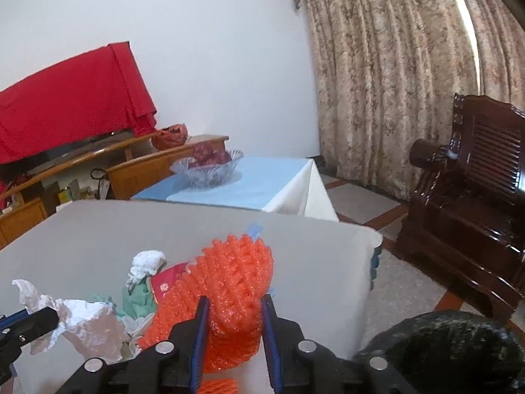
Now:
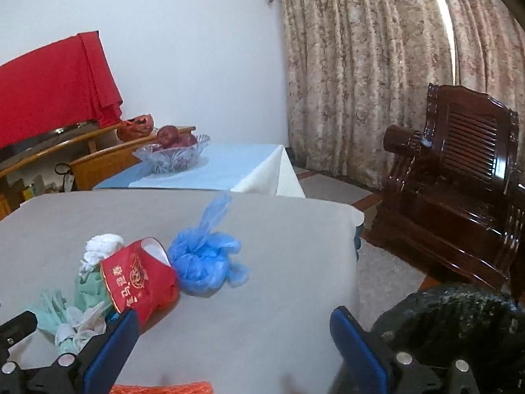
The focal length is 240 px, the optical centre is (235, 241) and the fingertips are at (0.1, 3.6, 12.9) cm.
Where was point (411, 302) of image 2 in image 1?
[405, 326]
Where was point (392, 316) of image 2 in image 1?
[384, 338]
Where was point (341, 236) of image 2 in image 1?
[358, 259]
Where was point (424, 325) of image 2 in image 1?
[416, 346]
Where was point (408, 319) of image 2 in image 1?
[399, 341]
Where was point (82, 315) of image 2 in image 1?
[134, 323]
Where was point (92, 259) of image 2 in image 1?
[138, 273]
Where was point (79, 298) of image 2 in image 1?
[129, 308]
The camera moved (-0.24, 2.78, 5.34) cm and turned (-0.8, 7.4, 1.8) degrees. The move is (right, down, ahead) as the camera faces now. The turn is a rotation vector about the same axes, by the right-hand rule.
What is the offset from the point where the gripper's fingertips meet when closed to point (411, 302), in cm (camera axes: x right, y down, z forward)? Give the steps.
Same point in image 1: (405, 326)
Lens distortion: too large to triangulate
Depth ~ 17.8 cm
Right of the camera ~ 17.0 cm
Down from the camera ~ 5.9 cm
Offset = (right, down, depth) - fingertips = (17.0, 5.9, 17.8) - (0.1, 3.6, 12.9) = (16.9, 2.3, 4.9) cm
Would closing now pinch that exact spot? no
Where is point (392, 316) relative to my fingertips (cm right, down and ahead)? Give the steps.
Same point in image 1: (384, 338)
Lens distortion: too large to triangulate
Depth ~ 17.1 cm
Right of the camera ~ 13.9 cm
Down from the camera ~ 6.7 cm
Offset = (right, down, depth) - fingertips = (13.9, 6.7, 17.1) - (0.1, 3.6, 12.9) = (13.8, 3.1, 4.2) cm
Would closing now pinch that exact spot? no
